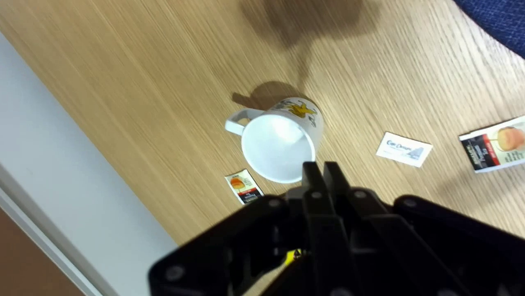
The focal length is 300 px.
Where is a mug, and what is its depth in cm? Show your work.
Position in the image: (279, 152)
Edges: (242, 152), (322, 132)
Span in the image = √((322 − 242)² + (152 − 132)²) = 82 px
Actual span ≈ 10.2 cm
Depth = focal length × actual span / span in the image = 300 × 10.2 / 82 = 37.3 cm
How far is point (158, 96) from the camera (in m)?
0.513
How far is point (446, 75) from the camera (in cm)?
33.1
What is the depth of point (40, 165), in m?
0.596
